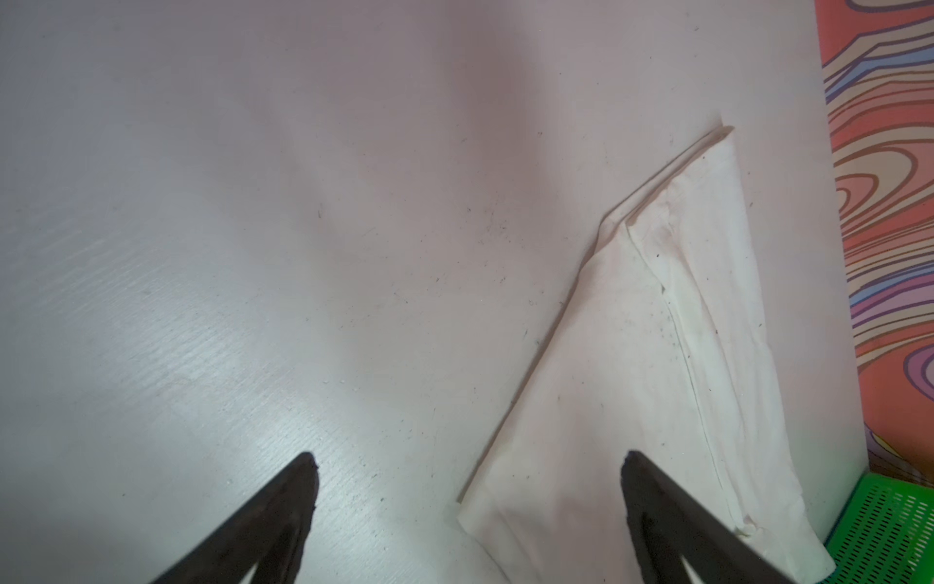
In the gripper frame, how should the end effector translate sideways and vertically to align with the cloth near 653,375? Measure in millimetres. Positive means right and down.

166, 109

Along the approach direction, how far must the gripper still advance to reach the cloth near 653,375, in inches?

6.4

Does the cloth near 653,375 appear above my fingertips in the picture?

yes

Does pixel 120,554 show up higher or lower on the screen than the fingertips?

lower

